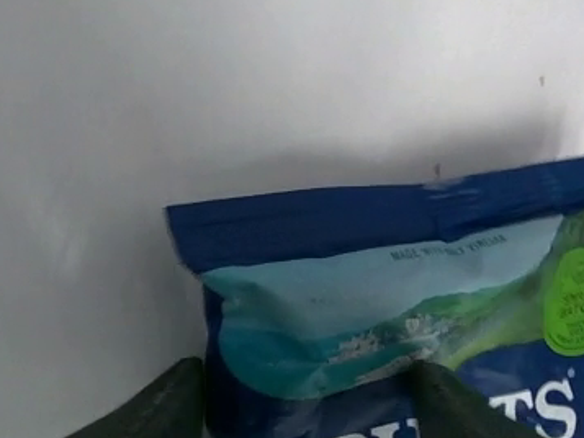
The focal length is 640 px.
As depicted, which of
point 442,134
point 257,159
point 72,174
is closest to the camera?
point 72,174

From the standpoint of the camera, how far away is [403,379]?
138 millimetres

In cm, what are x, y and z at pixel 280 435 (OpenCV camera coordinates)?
(-0.3, 4.7, 13.3)

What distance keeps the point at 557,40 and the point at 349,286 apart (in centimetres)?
11.5

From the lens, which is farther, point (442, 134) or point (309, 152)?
point (442, 134)

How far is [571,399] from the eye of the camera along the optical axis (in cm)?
16.4

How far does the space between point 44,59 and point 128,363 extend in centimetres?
6.5

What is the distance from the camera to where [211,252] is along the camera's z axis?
124 millimetres

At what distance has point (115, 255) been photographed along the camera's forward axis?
13.7cm

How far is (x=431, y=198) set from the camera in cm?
14.8

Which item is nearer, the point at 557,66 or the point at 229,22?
the point at 229,22

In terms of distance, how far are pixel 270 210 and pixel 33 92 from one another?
4.9 cm

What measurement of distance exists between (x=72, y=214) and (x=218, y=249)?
0.031 meters

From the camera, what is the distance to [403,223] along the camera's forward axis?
142 mm

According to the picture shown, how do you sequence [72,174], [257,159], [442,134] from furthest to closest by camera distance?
1. [442,134]
2. [257,159]
3. [72,174]

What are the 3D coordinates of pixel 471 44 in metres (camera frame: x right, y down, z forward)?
(0.049, -0.047, 0.177)

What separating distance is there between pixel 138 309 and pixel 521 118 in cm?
12.5

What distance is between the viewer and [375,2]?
0.159 meters

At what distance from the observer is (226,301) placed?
0.415ft

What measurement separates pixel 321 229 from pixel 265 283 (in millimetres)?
17

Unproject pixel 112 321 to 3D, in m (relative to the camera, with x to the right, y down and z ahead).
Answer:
(-0.039, 0.022, 0.139)

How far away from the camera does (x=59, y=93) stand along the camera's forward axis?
127mm
